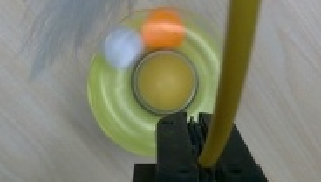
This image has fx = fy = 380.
Of the spot at (110, 175) and the toy seen at (152, 81), the one farther from the camera is the spot at (110, 175).
Of the white ball seen at (124, 44) and the spot at (26, 2), the one farther from the camera is the spot at (26, 2).
Of the spot at (23, 18) and the spot at (203, 62), the one farther from the camera is the spot at (23, 18).
